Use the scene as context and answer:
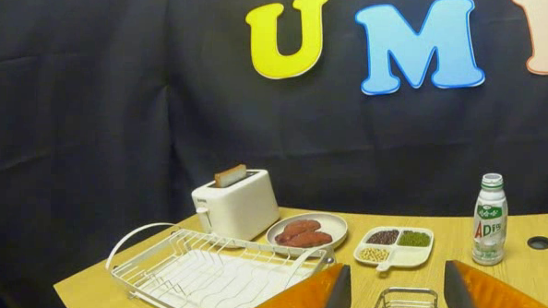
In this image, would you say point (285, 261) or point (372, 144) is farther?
point (372, 144)

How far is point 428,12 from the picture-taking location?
646mm

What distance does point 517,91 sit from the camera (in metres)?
0.563

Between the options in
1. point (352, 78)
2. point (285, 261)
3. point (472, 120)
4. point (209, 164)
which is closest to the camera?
point (285, 261)

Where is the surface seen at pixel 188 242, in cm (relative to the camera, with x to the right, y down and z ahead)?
(-24.2, 25.4, 74.5)

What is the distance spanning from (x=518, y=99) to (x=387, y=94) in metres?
0.362

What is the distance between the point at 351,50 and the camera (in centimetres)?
78.8

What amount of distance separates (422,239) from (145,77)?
3.681 feet

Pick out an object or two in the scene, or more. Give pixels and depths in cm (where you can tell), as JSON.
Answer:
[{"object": "bottle", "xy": [489, 219], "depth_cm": 38.8}, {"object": "white wire rack", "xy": [206, 271]}, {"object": "white toaster", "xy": [235, 204], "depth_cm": 71.4}]

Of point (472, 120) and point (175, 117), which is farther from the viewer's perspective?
point (175, 117)

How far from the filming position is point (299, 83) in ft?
2.938

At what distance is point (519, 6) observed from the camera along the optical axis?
1.640 ft

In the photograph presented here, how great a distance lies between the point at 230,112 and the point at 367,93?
48.9cm

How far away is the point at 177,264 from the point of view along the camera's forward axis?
645 millimetres

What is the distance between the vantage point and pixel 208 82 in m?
1.080

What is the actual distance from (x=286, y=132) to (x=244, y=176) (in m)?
0.232

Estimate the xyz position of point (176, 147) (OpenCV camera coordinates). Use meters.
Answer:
(-0.412, -0.029, 1.214)

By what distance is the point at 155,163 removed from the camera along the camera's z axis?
115.3 centimetres
